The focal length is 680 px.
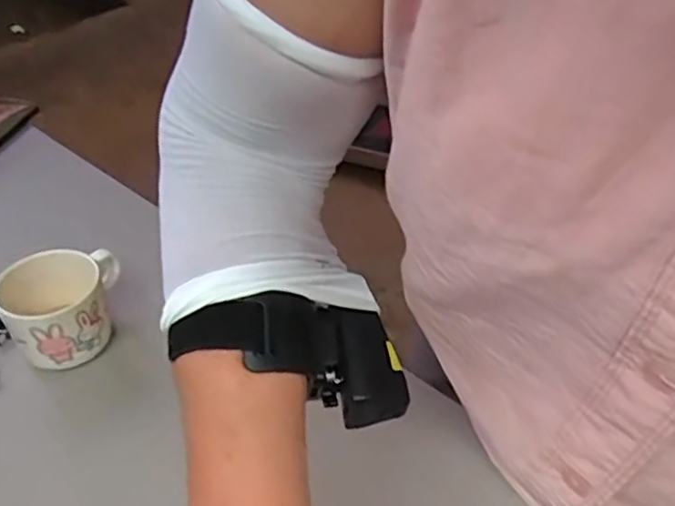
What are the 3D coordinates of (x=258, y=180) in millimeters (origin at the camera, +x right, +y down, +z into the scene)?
(-36, -33, 310)

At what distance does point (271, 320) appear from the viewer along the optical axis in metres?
0.286

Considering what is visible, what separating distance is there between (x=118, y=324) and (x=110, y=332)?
0.028m

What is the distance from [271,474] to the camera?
266 millimetres

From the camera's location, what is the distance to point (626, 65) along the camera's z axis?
17.5 centimetres

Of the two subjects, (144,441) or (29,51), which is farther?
(29,51)

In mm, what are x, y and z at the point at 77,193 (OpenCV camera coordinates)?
(-276, -63, 726)

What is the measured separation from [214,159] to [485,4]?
0.503ft

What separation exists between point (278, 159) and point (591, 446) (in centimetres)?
17.8

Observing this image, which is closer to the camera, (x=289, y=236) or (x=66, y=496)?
(x=289, y=236)

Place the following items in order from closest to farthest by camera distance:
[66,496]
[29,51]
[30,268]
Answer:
[66,496], [30,268], [29,51]

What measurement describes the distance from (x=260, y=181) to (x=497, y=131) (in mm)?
133

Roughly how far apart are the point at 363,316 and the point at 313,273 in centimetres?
3.5

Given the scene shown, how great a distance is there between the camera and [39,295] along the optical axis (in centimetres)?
54.1

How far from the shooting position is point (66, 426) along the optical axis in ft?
1.556

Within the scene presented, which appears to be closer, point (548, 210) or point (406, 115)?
point (548, 210)

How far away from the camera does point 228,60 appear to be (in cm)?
29.8

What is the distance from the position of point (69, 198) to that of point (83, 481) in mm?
367

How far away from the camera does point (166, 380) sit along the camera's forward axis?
0.513 m

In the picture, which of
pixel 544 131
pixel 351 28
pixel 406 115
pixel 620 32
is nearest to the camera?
pixel 620 32

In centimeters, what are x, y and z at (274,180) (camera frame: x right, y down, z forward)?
(-2.9, -3.3, 31.4)

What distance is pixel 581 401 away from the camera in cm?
25.7

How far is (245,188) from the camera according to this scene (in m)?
0.307
